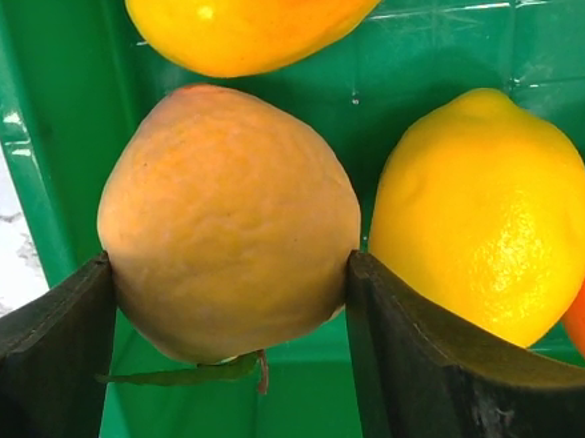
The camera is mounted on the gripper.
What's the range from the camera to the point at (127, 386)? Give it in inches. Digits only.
7.0
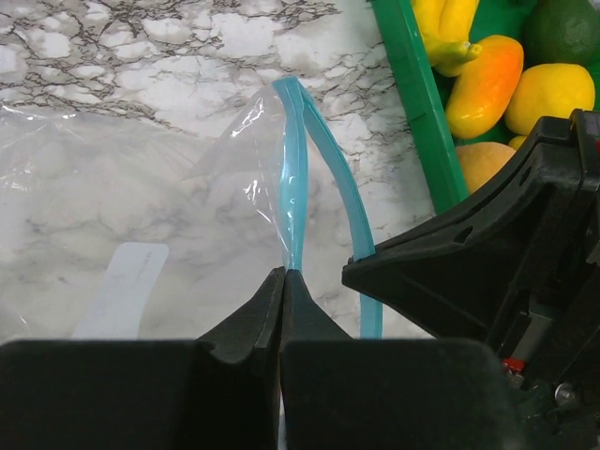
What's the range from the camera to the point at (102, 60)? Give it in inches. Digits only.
12.1
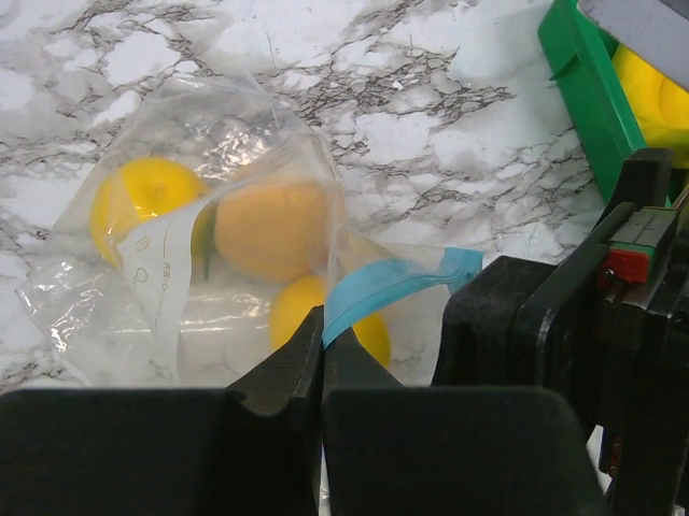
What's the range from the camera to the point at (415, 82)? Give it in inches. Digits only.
12.9
